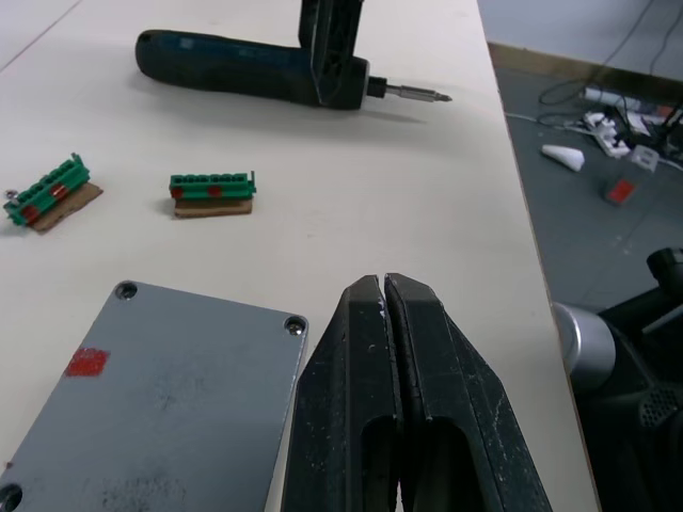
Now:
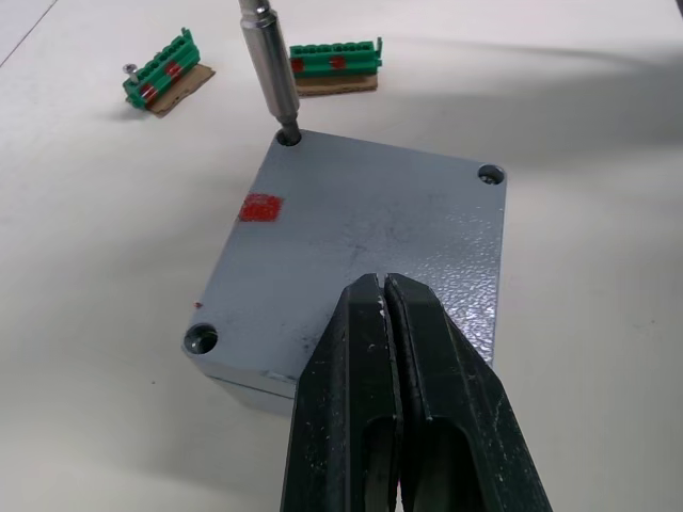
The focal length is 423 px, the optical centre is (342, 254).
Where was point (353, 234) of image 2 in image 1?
[168, 386]
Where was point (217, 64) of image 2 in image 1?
[105, 184]
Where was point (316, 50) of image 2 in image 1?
[195, 180]
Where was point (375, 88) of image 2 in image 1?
[249, 211]
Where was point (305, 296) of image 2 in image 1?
[109, 451]
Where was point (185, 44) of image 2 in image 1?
[73, 167]
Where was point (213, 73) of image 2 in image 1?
[101, 191]
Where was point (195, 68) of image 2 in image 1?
[84, 187]
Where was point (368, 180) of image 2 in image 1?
[192, 331]
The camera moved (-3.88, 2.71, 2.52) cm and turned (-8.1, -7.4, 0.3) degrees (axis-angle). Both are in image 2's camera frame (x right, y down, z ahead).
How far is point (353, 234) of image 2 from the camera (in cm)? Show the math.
Match in image 1: (168, 386)
Lens distortion: small
Corrected for the turn = (168, 386) rotated by (8.1, 7.4, -0.3) degrees = (234, 319)
Disparity in x = 234 − 353 = -119 px
Pixels from centre = 234 − 342 = -108 px
Depth = (focal length × move right − pixels from centre × move ahead) / disparity = (423 × (-3.88) − (-108) × 2.52) / (-119) = (-1641.24 − (-272.16)) / (-119) = -1369.08 / (-119) = 11.5 cm
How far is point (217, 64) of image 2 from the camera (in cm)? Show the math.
Match in image 1: (105, 184)
Lens distortion: small
Corrected for the turn = (105, 184) rotated by (8.1, 7.4, -0.3) degrees = (166, 128)
Disparity in y = 128 − 64 = 64 px
Pixels from centre = 128 − 254 = -126 px
Depth = (focal length × move down − pixels from centre × move ahead) / disparity = (423 × 2.71 − (-126) × 2.52) / 64 = (1146.33 − (-317.52)) / 64 = 1463.85 / 64 = 22.9 cm
